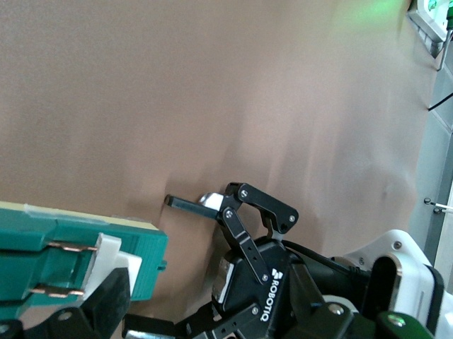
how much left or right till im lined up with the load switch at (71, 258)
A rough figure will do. 7 cm left
